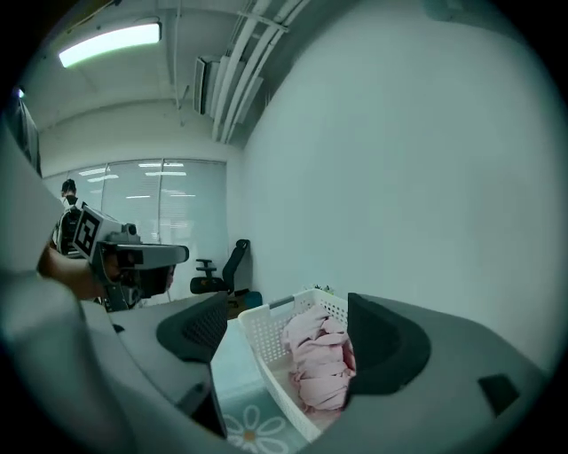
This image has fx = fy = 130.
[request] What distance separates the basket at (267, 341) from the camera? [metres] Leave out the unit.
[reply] 0.297
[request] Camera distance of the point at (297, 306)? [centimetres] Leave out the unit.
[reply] 36.0
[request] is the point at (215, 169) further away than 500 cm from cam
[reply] No
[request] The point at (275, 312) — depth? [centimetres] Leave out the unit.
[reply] 32.5
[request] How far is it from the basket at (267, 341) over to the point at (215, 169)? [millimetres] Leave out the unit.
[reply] 2467
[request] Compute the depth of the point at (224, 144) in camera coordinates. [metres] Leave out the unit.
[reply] 2.025
